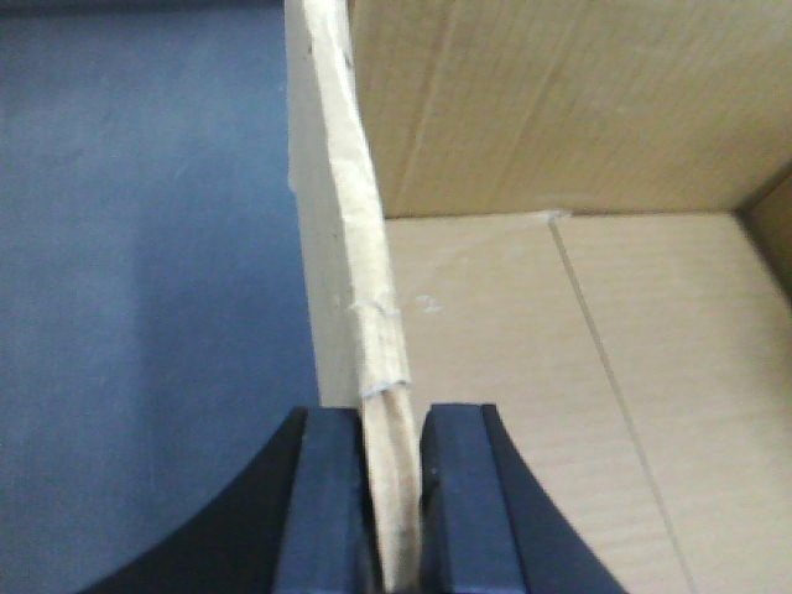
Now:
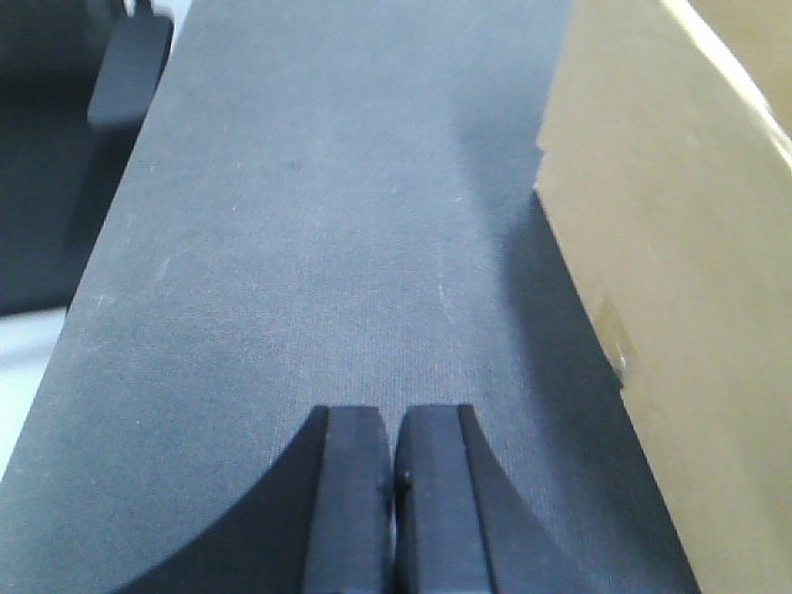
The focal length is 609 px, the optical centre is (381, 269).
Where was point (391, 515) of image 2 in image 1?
on the gripper
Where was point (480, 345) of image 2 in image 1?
hidden
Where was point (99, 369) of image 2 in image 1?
out of view
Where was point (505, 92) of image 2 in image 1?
[256, 248]
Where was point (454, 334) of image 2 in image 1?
hidden
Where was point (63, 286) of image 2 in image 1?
out of view
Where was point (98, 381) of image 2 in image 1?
out of view
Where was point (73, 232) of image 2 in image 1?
out of view
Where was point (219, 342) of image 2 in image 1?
out of view
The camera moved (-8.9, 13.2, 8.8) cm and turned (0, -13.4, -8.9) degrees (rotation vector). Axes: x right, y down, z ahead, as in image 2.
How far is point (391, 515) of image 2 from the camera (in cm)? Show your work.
Match in image 1: it moves with the camera, so can't triangulate
Estimated depth ~ 8.4 cm
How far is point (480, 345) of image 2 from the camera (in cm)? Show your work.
Match in image 1: hidden, so can't triangulate
Estimated depth ~ 38.8 cm
